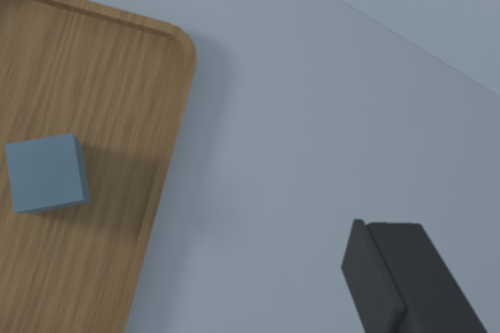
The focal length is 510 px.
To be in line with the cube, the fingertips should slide 0.067 m left.
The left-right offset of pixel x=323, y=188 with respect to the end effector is 0.096 m right.
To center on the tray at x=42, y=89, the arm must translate left.
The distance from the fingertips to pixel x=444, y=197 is 0.286 m.
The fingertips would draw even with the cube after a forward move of 0.149 m.
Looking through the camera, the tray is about 0.321 m away.
